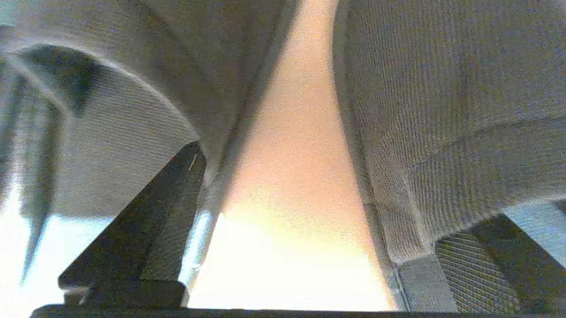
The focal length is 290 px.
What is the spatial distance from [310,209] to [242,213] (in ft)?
0.135

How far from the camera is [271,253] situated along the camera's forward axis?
0.577 ft

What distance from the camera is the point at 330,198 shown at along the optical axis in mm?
167

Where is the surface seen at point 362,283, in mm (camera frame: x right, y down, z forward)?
(46, 72, 170)

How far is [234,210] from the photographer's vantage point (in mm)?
175

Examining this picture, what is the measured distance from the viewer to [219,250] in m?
0.177

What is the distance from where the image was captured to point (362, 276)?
0.559 ft

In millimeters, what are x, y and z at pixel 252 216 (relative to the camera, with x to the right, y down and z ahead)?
(-20, 33, 176)

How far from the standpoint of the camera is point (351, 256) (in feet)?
0.565

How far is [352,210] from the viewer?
16.8 centimetres

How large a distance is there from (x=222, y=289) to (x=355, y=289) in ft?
0.262

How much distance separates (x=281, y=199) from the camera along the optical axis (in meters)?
0.173

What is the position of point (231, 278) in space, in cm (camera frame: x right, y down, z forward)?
(-3.3, 7.0, 17.5)

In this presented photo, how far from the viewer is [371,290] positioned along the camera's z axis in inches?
6.66

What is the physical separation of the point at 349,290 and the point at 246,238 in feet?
0.225
